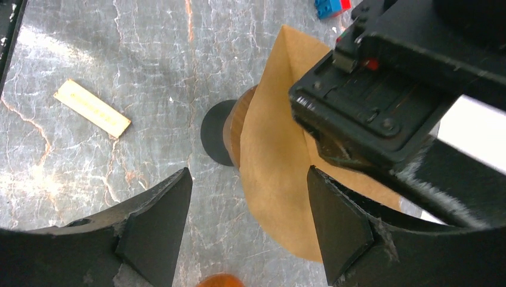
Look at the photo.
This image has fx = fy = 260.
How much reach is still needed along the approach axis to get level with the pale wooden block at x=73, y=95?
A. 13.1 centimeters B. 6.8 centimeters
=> A
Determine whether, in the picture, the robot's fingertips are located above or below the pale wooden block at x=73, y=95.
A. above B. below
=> B
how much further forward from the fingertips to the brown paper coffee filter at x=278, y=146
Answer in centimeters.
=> 2.0 centimeters
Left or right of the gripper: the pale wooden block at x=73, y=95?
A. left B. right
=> A
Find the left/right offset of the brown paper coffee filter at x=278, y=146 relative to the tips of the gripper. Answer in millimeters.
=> right: 18 millimeters
